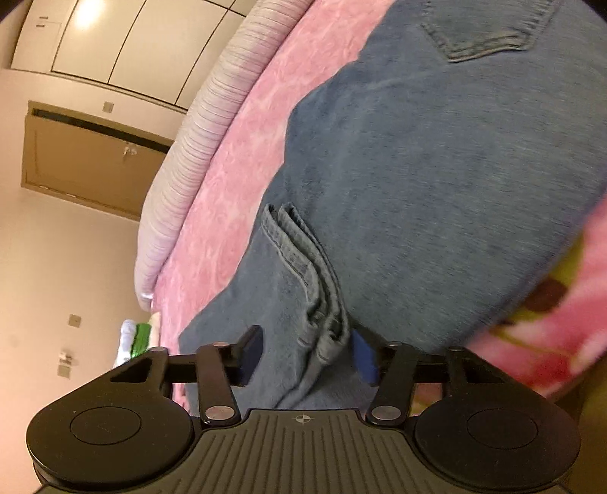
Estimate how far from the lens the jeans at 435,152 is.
4.8in
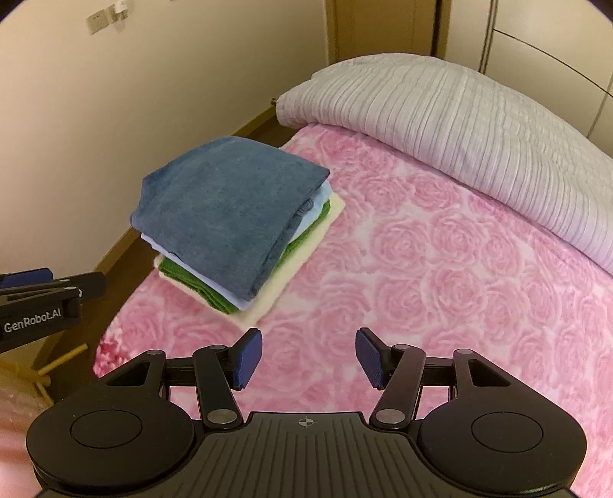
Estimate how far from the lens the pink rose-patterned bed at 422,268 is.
20.0in
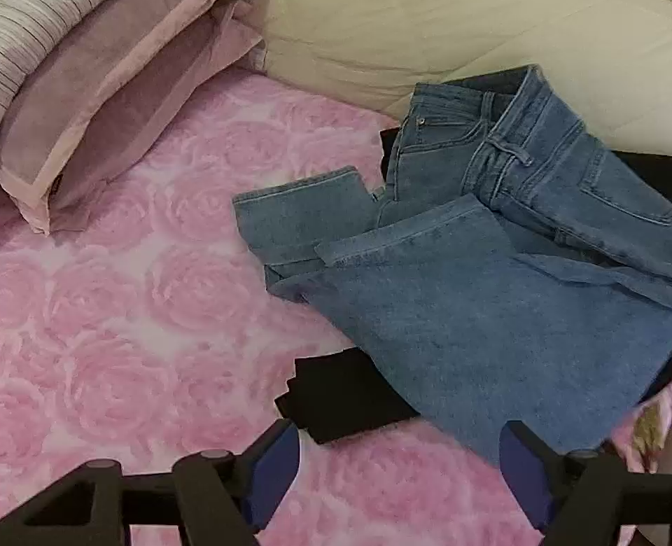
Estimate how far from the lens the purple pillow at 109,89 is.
22.7in
